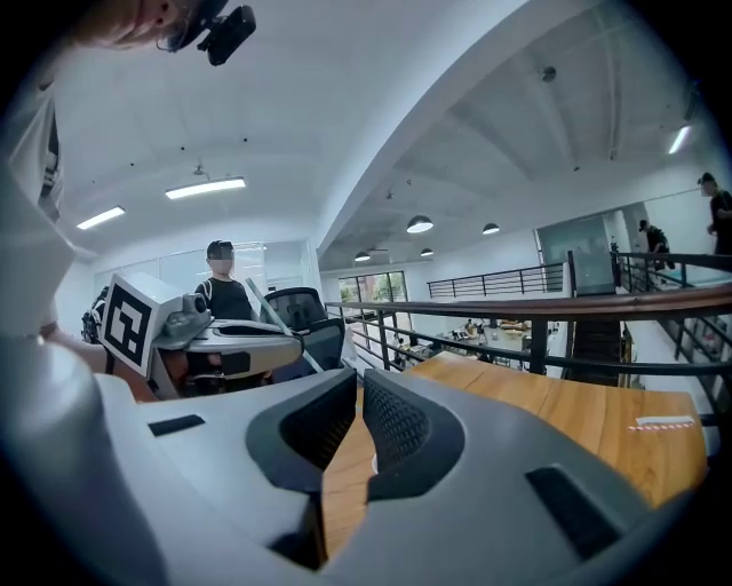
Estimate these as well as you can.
the surface at 391,220 observed depth (meters)	5.76
farther object (the surface at 320,235 | the surface at 349,135)	surface at 320,235
depth at the surface at 222,326 (meters)	0.16
closer to camera (the surface at 206,247 vs the surface at 419,248)	surface at 206,247
the surface at 320,235 / the surface at 349,135 distance (meters)	1.98
measured depth of the surface at 439,169 (meters)	3.38
the surface at 419,248 to the surface at 222,326 dist (meters)	7.57
